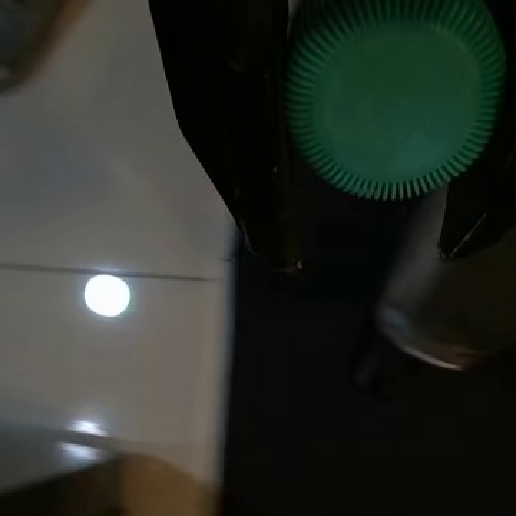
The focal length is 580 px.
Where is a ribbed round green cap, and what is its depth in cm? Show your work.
Pixel: (394, 91)
Endpoints: (285, 91), (502, 91)
Apparent size = 502 - 285 = 217 px
Real size: about 2.8 cm
Depth = focal length * real size / apparent size = 580 * 2.8 / 217 = 7.5 cm
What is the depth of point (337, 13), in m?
0.072
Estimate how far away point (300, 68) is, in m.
0.074
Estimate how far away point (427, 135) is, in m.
0.080
